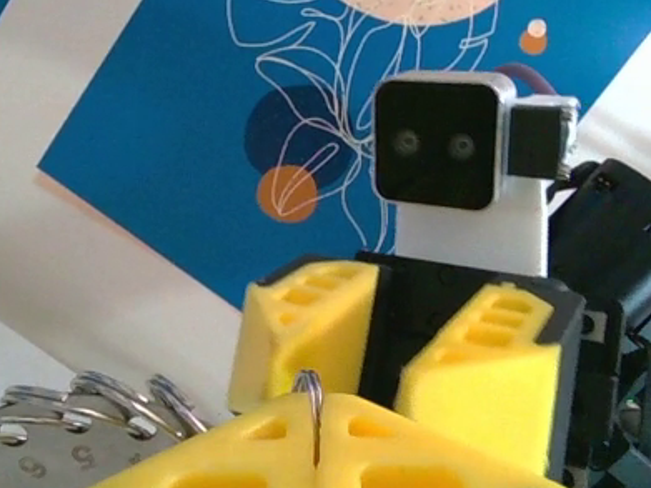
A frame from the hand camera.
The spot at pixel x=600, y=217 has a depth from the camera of 0.264 m.
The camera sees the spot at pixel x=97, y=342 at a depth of 0.718 m.
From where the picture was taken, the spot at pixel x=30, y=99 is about 0.650 m away.
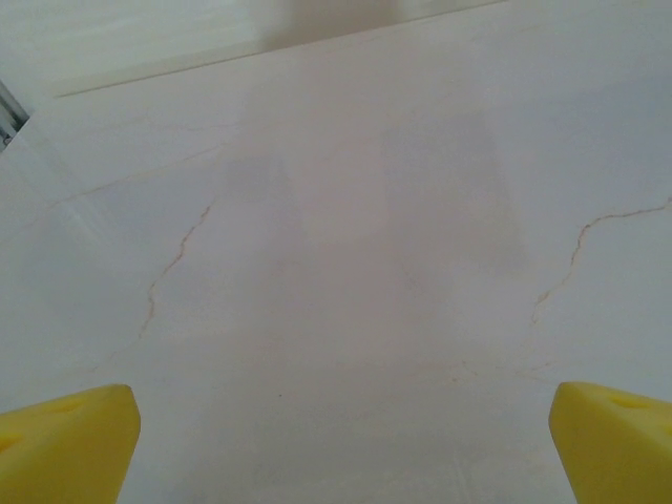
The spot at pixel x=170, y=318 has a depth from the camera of 0.205 m.
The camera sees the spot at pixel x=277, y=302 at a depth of 0.200 m.
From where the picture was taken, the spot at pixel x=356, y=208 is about 0.234 m away.
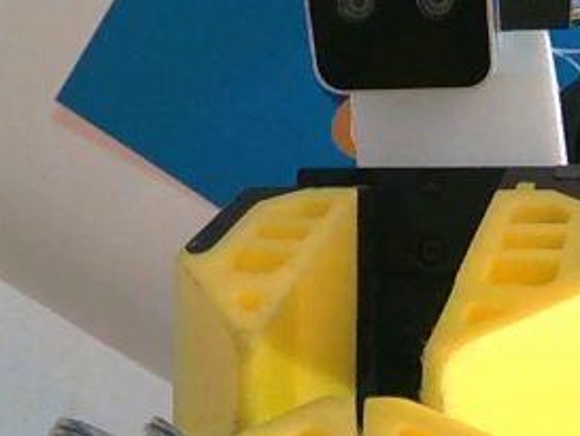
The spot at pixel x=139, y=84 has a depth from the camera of 0.692 m.
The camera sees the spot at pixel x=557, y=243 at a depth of 0.138 m.
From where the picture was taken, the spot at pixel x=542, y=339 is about 0.112 m away.
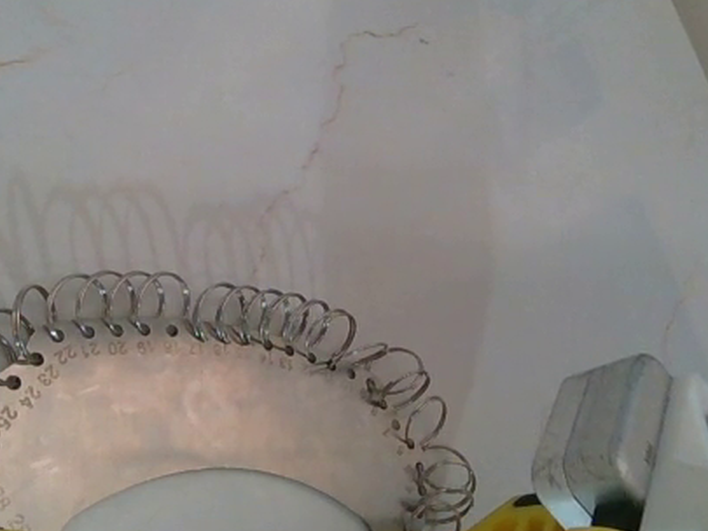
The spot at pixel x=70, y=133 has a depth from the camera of 0.229 m.
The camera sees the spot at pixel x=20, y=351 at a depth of 0.190 m.
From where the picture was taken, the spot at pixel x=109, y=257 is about 0.220 m away.
